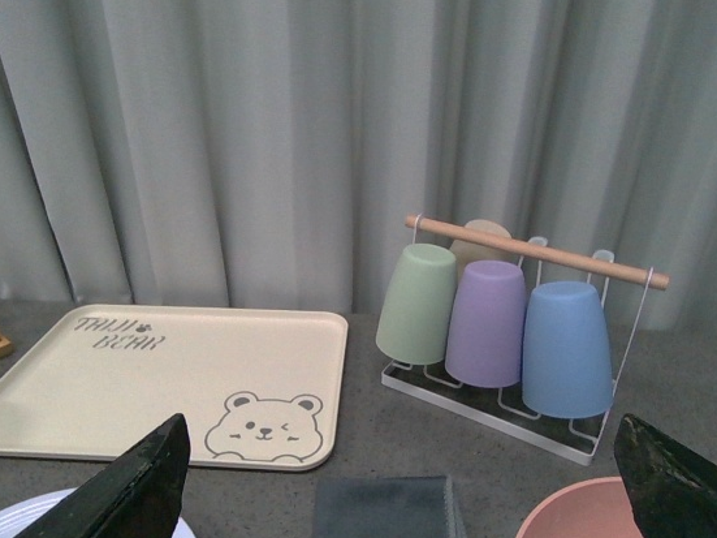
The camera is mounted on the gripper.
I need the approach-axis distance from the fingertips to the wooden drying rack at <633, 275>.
32.7 centimetres
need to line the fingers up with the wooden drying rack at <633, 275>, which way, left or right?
right
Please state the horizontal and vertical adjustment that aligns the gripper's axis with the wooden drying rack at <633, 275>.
23.7 centimetres to the right and 12.7 centimetres down
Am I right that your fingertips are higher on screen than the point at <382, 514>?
yes
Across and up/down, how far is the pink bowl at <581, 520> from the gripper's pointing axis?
15.0 centimetres to the right and 23.1 centimetres down
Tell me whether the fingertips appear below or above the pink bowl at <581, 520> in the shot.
above
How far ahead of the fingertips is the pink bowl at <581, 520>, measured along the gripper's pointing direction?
15.8 centimetres
